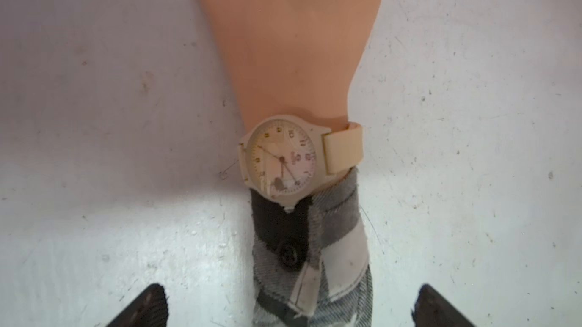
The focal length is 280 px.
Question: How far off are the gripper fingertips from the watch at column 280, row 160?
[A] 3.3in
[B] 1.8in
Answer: [B] 1.8in

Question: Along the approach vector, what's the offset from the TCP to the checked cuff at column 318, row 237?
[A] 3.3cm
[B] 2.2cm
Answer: [B] 2.2cm

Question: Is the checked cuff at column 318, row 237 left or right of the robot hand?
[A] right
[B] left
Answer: [A] right

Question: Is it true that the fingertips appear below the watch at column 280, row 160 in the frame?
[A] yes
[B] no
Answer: [A] yes

